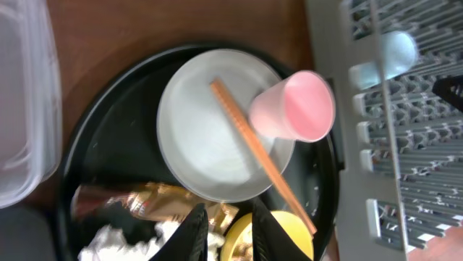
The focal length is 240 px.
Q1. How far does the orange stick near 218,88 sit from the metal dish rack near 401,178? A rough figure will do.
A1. Roughly 0.41 metres.

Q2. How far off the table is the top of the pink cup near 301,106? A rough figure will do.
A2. It reaches 0.09 metres.

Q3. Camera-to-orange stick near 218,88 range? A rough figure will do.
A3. 0.30 metres from the camera.

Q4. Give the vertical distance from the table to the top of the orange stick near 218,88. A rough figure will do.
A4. Its top is 0.03 metres up.

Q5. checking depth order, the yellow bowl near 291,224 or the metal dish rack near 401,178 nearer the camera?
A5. That's the yellow bowl.

